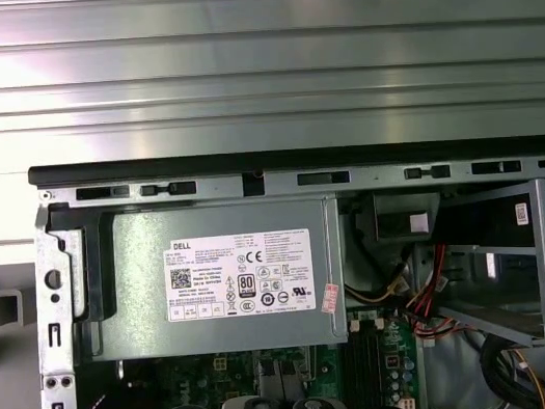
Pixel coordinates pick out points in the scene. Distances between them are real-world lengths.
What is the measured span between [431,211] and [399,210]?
0.057 feet

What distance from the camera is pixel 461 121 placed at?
400 mm

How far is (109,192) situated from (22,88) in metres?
0.246

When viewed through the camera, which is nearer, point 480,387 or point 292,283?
point 292,283

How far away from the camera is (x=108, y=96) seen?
376 millimetres

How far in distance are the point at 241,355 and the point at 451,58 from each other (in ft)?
1.110

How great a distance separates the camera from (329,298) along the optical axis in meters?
0.216

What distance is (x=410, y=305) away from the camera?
1.078 ft

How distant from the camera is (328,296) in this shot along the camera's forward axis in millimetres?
216

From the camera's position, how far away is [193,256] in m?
0.213

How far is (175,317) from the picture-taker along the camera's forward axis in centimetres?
21.0

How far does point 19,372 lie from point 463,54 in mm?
504

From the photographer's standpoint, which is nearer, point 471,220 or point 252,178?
point 252,178

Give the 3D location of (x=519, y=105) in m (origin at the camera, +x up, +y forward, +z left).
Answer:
(0.095, 0.406, -0.237)

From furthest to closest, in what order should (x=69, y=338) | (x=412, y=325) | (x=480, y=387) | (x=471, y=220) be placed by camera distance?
(x=480, y=387), (x=412, y=325), (x=471, y=220), (x=69, y=338)

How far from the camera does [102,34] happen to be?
0.381 metres

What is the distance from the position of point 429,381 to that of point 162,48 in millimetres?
391

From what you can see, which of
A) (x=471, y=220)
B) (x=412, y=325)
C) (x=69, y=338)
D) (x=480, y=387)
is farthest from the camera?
(x=480, y=387)

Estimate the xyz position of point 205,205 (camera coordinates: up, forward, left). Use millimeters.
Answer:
(0, 214, 35)

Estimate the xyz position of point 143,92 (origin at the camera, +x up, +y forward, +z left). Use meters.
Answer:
(0.103, 0.379, 0.120)

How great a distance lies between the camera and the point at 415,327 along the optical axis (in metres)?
0.334

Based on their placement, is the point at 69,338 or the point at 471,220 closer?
the point at 69,338

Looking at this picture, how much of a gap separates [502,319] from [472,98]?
223 millimetres
